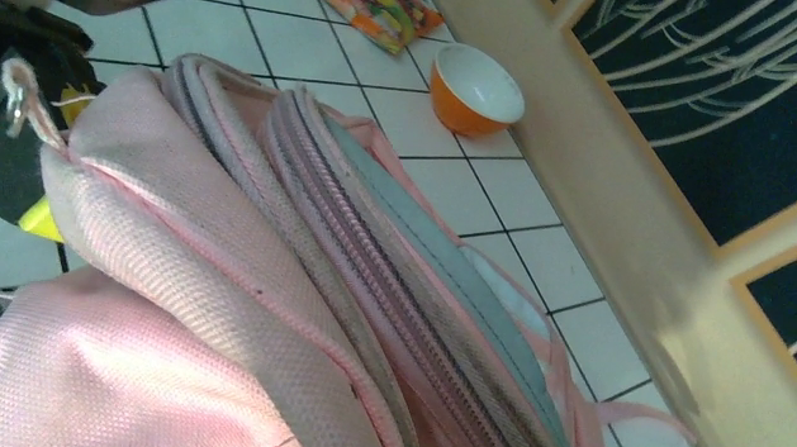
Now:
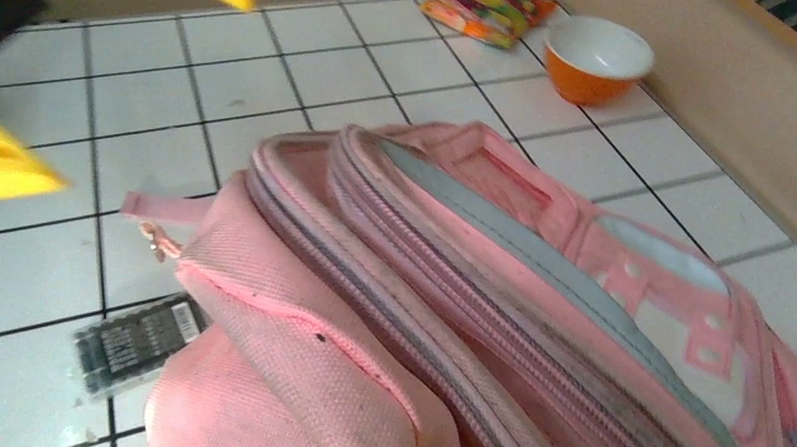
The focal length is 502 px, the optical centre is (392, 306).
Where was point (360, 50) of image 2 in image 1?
[238, 10]
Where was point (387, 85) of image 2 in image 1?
[264, 61]
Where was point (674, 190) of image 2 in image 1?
[524, 235]
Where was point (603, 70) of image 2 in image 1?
[480, 106]
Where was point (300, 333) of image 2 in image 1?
moved
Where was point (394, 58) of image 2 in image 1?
[276, 32]
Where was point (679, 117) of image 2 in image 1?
[536, 168]
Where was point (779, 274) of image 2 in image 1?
[592, 326]
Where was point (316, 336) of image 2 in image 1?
moved
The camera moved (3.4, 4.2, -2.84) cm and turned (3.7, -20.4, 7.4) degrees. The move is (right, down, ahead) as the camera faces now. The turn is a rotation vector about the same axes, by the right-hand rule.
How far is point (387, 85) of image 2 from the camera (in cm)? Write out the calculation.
Same point in image 1: (264, 61)
Lens distortion: small
Corrected for the turn = (264, 61) rotated by (-3.7, 20.4, -7.4) degrees = (420, 114)
Disparity in x = 420 - 387 = 33 px
Pixels from centre = 420 - 392 = 28 px
Depth = (focal length * move right - pixels from centre * move ahead) / disparity = (502 * 3.4 - 28 * (-2.84)) / 33 = (1706.8 - (-79.52)) / 33 = 1786.32 / 33 = 54.1 cm
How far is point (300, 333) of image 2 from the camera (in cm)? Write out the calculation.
Same point in image 1: it moved, so can't triangulate
Depth by eye ~ 9.3 cm
